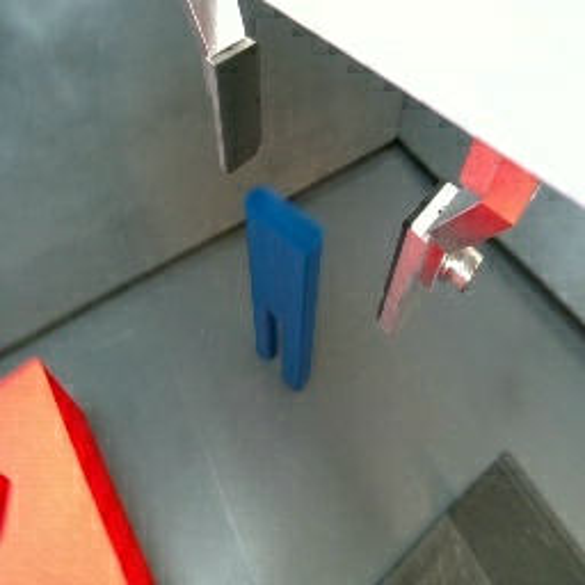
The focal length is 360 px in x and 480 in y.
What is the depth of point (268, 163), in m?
0.294
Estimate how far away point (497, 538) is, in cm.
17.6
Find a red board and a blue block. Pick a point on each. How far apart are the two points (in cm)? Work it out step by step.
Red board: pixel (65, 522), depth ≈ 15.0 cm
Blue block: pixel (284, 247), depth ≈ 15.8 cm
Difference in the image plane ≈ 12.8 cm
Depth difference = 15.8 - 15.0 = 0.8 cm
Distance = √(difference in the image plane² + depth difference²) = √(12.8² + 0.8²) = 12.8 cm
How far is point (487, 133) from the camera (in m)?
0.070
